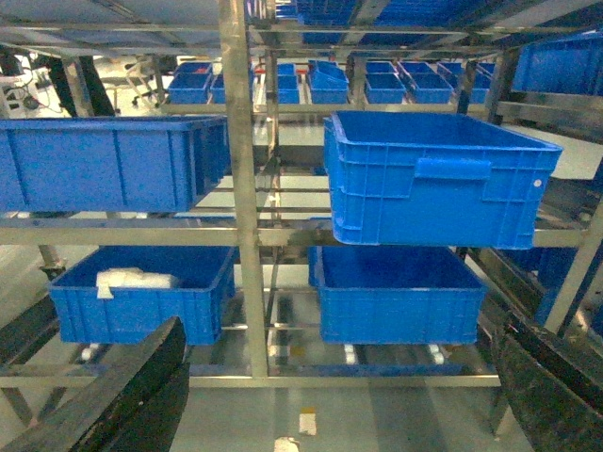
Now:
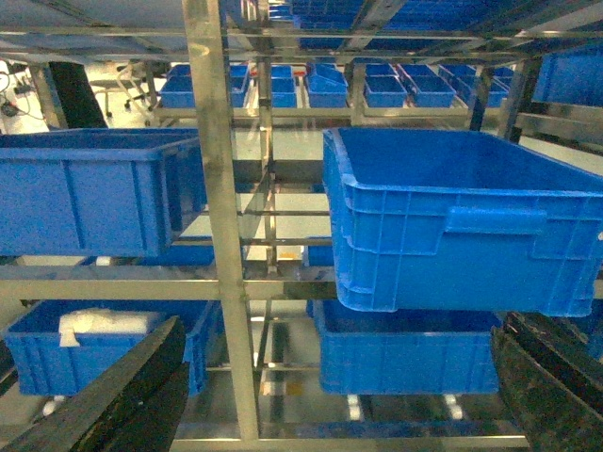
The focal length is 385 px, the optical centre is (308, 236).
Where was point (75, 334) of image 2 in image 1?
[110, 288]
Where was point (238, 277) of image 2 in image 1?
[254, 225]
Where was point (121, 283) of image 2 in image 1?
[158, 231]
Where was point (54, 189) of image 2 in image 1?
[104, 154]
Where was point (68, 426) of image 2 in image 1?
on the gripper
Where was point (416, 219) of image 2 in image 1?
[393, 168]
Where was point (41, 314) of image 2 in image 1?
[81, 271]
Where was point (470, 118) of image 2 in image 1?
[457, 107]
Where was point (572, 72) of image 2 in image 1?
[545, 65]
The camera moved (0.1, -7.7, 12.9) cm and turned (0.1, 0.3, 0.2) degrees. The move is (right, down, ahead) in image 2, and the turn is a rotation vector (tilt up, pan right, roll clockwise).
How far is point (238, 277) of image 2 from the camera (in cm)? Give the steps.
Match in image 1: (254, 225)
Lens distortion: small
Without the rotation = (254, 225) rotated by (-0.1, -0.3, -0.2) degrees = (252, 226)
Parallax in y = 226 - 277 = -51 px
Pixels from centre = 226 - 236 = -10 px
Depth = (focal length * move down - pixels from centre * move ahead) / parallax = (385 * (-7.7) - (-10) * 12.9) / (-51) = (-2964.5 - (-129)) / (-51) = -2835.5 / (-51) = 55.6 cm
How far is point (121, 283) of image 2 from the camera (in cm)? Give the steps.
Match in image 1: (158, 231)
Lens distortion: small
Without the rotation = (158, 231) rotated by (-0.1, -0.3, -0.2) degrees = (156, 232)
Parallax in y = 232 - 283 = -51 px
Pixels from centre = 232 - 236 = -4 px
Depth = (focal length * move down - pixels from centre * move ahead) / parallax = (385 * (-7.7) - (-4) * 12.9) / (-51) = (-2964.5 - (-51.6)) / (-51) = -2912.9 / (-51) = 57.1 cm
